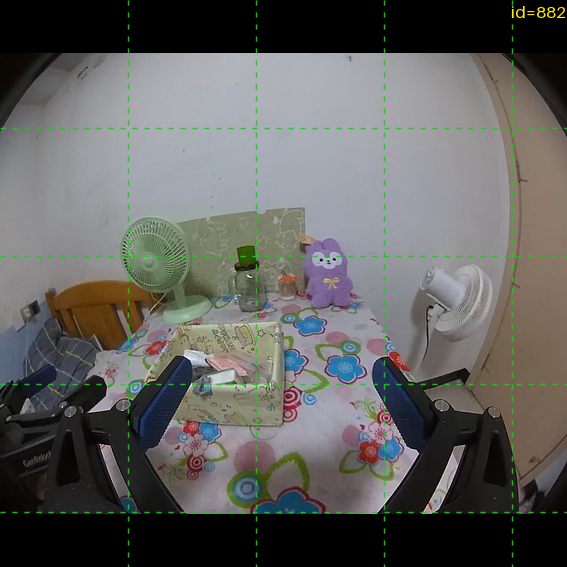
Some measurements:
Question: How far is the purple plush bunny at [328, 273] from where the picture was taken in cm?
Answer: about 61.3 centimetres

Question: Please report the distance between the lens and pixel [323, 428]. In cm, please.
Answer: about 27.4 centimetres

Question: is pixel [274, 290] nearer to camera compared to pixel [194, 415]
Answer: nope

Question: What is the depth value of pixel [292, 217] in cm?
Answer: about 67.1 centimetres

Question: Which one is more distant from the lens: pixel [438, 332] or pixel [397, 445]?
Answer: pixel [438, 332]

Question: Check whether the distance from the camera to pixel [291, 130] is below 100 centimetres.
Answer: yep

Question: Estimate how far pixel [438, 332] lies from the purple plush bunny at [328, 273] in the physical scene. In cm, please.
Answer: about 46.5 centimetres

